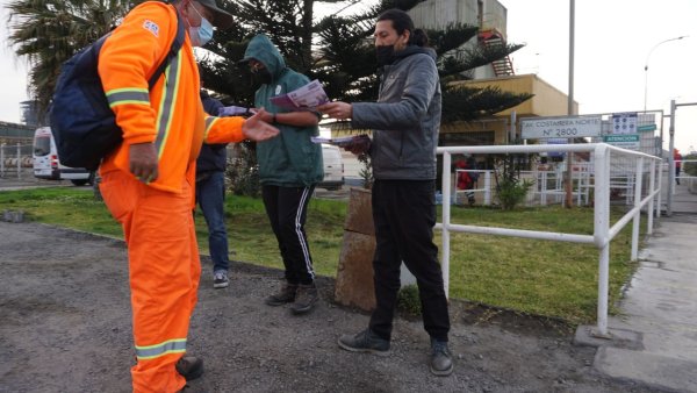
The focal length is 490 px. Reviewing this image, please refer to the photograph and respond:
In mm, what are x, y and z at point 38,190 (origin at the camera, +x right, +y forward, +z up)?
(-9402, 15008, 194)

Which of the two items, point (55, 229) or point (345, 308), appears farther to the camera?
point (55, 229)

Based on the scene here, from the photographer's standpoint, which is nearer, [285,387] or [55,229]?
[285,387]

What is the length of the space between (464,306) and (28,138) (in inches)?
1386

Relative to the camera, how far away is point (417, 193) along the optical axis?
255 centimetres

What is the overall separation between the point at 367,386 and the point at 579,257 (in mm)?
4042

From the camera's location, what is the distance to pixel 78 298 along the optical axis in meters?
3.60

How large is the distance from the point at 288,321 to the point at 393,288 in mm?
789

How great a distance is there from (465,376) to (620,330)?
121cm

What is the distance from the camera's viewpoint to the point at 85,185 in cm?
1927

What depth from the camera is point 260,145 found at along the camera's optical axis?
3.42m

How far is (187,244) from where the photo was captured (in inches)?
81.6

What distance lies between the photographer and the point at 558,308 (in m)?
3.46

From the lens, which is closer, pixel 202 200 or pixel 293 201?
pixel 293 201

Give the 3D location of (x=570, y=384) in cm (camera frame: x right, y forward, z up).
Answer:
(105, 234, -89)

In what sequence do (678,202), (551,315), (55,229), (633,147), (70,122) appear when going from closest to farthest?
(70,122)
(551,315)
(55,229)
(633,147)
(678,202)

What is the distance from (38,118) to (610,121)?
1446cm

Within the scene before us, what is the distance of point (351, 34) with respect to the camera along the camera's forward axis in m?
8.74

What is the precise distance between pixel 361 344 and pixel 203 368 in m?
0.83

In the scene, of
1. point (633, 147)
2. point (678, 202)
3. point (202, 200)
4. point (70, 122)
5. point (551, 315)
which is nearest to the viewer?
point (70, 122)

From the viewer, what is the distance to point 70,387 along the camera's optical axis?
7.45ft

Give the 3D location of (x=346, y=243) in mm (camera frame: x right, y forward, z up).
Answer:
(-12, 3432, -327)

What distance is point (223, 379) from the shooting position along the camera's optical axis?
2.38m
